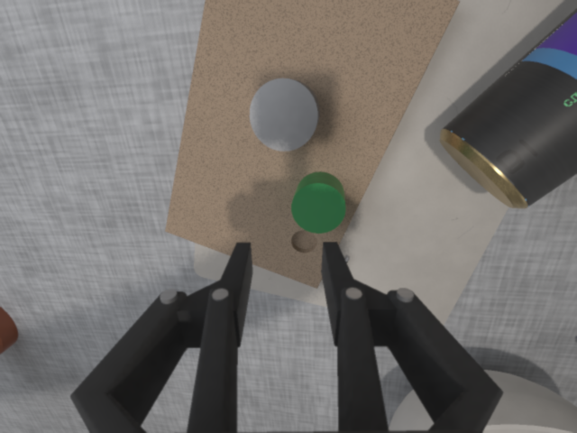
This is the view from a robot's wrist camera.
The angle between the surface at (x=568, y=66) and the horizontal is 47 degrees.
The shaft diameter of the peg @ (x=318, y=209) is 0.036 meters.
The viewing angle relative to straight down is 25 degrees.
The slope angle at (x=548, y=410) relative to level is 85 degrees.
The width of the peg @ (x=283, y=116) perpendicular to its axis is 0.042 meters.
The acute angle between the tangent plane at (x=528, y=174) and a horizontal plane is 3 degrees.
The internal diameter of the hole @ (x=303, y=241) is 0.021 meters.
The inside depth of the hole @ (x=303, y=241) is 0.007 meters.
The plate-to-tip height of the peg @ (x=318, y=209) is 0.028 meters.
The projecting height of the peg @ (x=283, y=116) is 0.027 meters.
